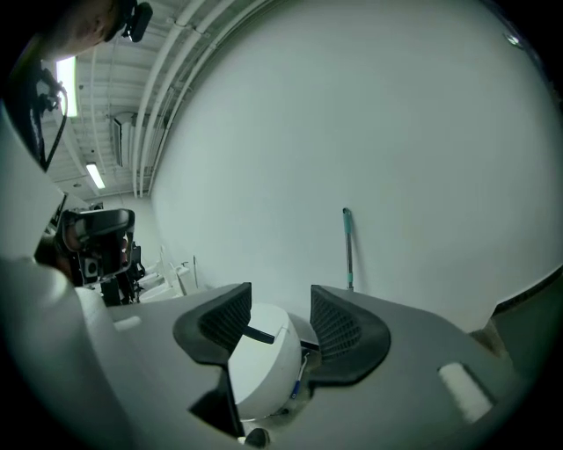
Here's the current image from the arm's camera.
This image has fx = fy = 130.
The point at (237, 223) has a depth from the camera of eighty-six centimetres.
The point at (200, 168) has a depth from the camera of one hundred centimetres.
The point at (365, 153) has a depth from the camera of forty-one centimetres.
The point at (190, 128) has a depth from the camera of one hundred two centimetres.
